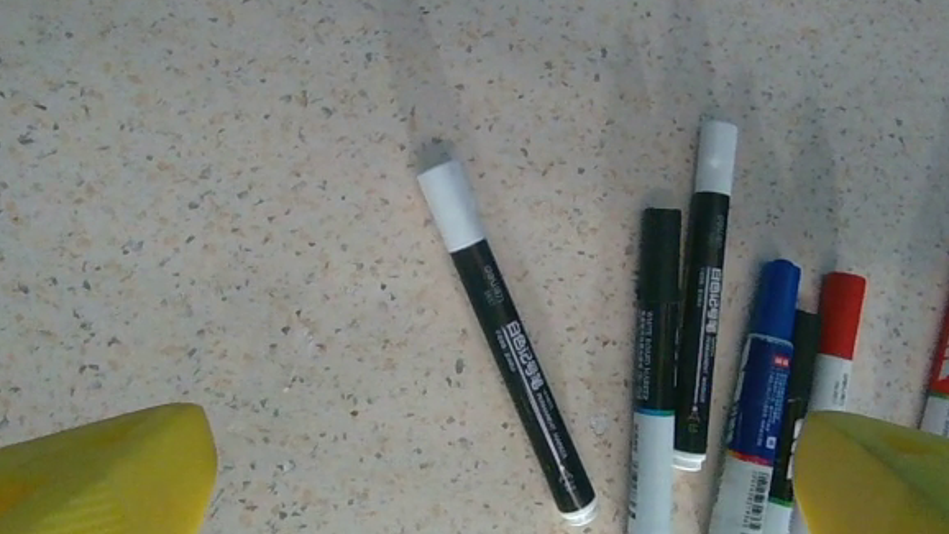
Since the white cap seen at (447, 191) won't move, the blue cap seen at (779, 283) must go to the left in the image to meet it.
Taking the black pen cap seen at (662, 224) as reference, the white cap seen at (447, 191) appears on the left side in the photo.
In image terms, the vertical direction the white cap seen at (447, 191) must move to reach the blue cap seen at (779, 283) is down.
